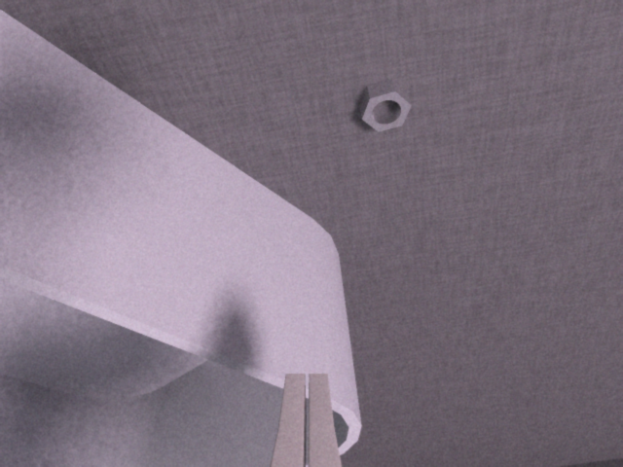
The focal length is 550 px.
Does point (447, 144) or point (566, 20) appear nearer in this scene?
point (566, 20)

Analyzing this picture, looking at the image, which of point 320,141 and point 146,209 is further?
point 320,141

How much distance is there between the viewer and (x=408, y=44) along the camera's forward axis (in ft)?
0.630

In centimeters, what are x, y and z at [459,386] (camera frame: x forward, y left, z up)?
(40.7, -11.0, -11.3)

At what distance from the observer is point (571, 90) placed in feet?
0.696

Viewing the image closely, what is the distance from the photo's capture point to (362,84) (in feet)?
0.666

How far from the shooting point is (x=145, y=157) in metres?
0.189

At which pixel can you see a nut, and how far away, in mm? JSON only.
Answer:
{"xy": [386, 115], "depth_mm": 210}

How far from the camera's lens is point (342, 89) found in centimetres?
20.4

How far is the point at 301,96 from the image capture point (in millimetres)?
205

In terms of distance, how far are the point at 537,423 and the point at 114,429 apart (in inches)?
13.60

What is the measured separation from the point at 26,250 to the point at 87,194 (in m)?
0.029

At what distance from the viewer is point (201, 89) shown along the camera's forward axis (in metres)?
0.200

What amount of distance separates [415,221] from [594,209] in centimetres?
8.7

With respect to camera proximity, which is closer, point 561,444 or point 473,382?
point 473,382

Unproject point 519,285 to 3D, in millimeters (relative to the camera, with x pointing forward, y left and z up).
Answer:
(311, -117, -29)

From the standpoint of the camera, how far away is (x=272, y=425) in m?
0.278

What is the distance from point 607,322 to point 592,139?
0.168m
